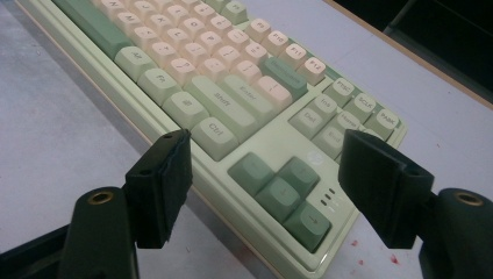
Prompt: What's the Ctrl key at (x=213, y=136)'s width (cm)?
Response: 2.2 cm

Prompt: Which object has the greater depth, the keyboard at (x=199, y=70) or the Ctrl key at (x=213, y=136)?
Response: The keyboard

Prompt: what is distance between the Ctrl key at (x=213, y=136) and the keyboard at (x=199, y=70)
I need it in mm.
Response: 56 mm

